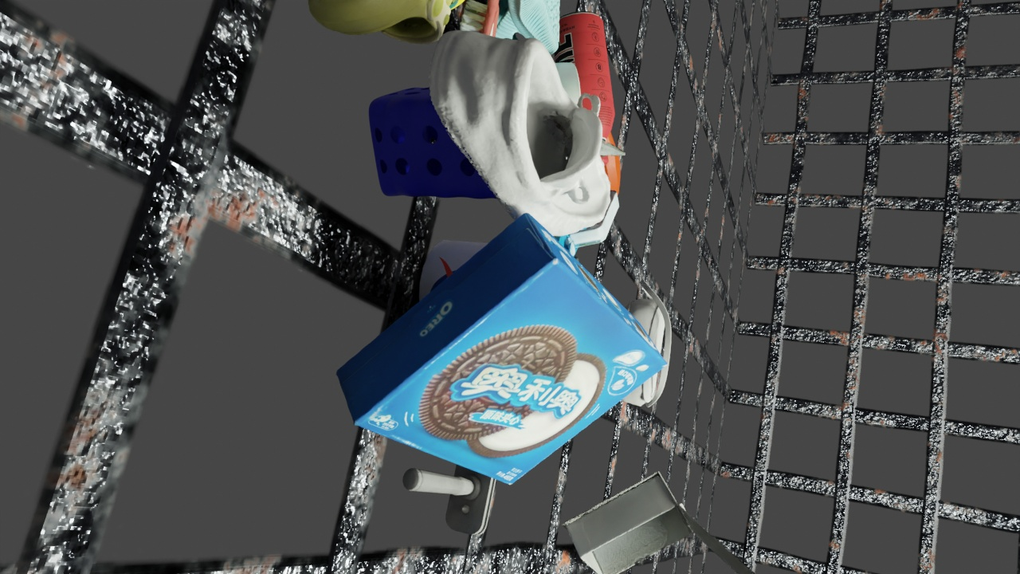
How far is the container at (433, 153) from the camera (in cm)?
58.6
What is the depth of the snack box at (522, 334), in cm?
61.8
